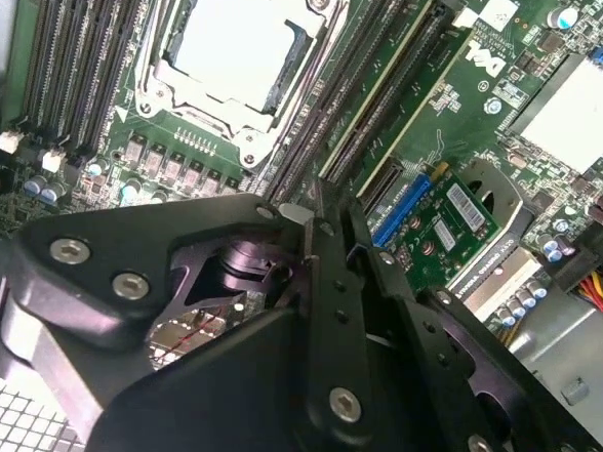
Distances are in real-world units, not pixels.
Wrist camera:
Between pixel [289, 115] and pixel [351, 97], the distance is 1.2 in.
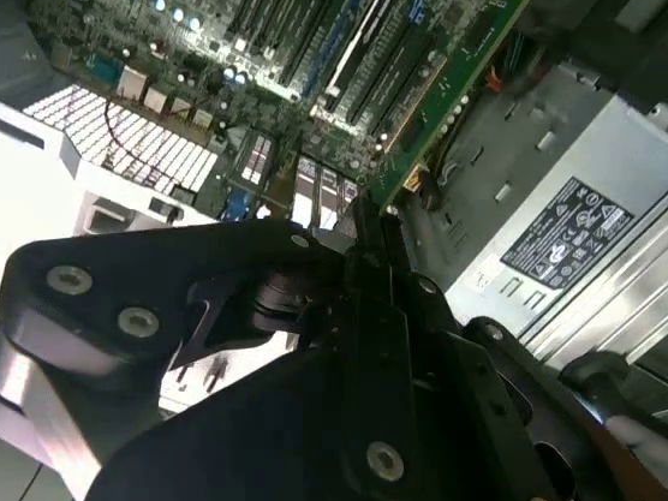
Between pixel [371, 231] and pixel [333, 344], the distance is 2.3 in.
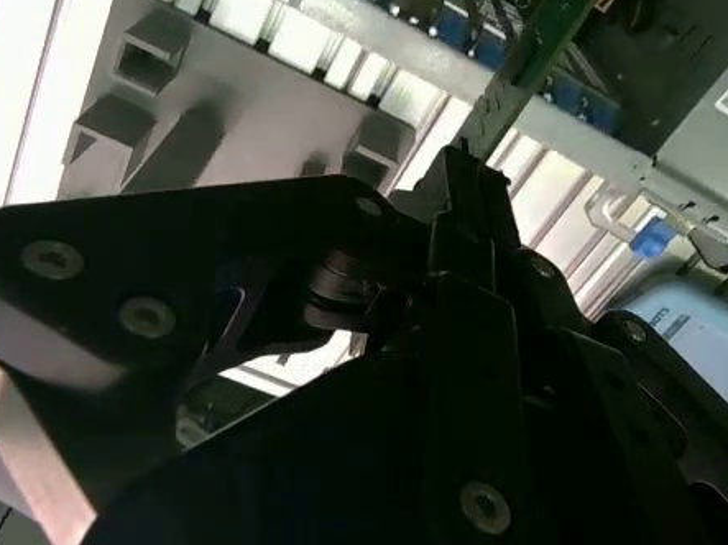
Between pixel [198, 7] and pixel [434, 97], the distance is 6.3 in.
